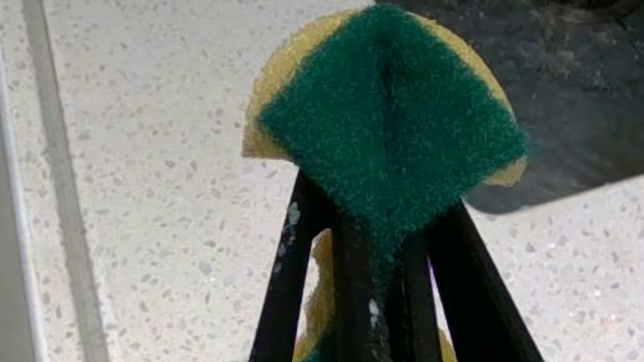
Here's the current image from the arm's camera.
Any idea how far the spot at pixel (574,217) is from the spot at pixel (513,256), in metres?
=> 0.032 metres
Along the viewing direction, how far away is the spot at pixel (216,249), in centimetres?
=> 32.7 centimetres
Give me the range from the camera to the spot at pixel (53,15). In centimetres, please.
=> 39.2 centimetres
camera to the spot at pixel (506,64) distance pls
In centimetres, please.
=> 65.9 centimetres
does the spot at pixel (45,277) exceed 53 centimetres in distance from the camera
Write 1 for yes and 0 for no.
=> 0
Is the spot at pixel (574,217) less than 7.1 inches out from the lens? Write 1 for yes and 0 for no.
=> 0
